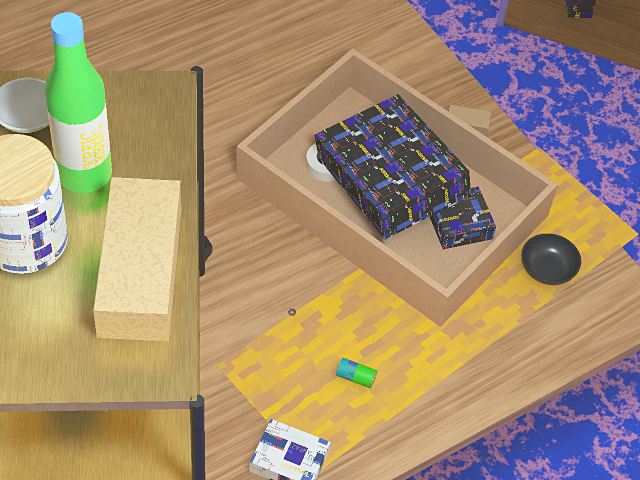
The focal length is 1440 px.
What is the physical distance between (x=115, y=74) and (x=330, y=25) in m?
0.70

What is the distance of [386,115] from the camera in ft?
6.84

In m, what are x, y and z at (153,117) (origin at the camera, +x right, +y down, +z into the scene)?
(-0.188, -0.139, 1.629)

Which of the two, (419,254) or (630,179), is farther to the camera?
(630,179)

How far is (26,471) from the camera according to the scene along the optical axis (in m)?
1.59

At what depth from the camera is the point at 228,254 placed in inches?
80.09

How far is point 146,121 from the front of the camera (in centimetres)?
162.5

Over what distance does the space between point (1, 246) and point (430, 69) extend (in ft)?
3.23

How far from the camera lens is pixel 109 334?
57.10 inches

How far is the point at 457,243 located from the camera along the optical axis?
80.87 inches

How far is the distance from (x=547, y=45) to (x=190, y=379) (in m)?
2.28

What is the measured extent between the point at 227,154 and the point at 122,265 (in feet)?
2.33

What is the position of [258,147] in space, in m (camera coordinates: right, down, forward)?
(-0.089, -0.134, 2.089)

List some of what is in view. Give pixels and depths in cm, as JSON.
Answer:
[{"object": "bottle", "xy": [77, 110], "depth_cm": 145.0}]

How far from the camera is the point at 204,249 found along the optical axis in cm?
196.5

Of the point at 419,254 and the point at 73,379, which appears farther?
the point at 419,254

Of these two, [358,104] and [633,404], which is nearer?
[358,104]

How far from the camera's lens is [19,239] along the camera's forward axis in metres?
1.44
